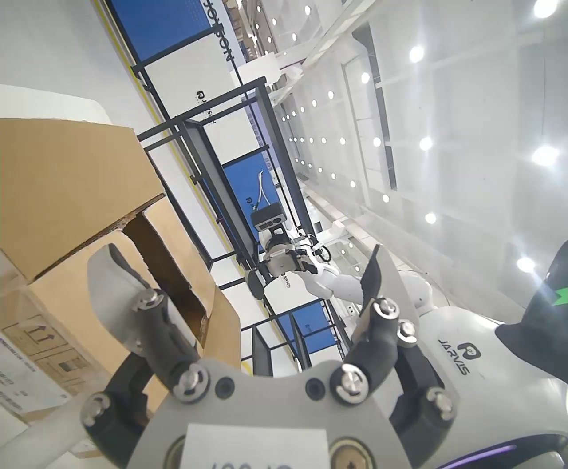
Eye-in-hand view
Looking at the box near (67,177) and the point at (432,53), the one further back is the point at (432,53).
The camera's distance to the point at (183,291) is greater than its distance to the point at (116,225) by 0.13 m.
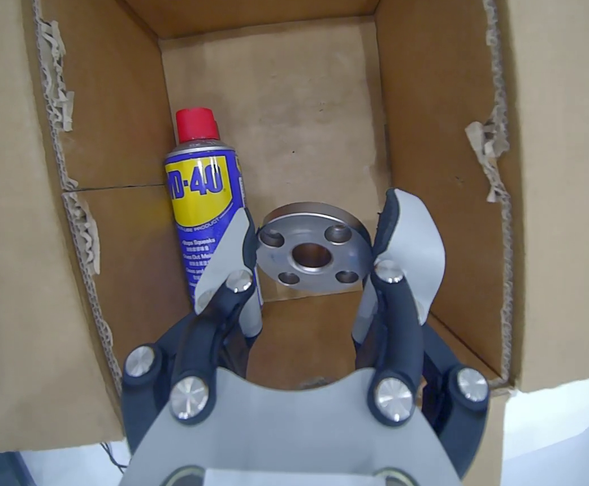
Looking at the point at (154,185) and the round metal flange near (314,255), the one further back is the point at (154,185).
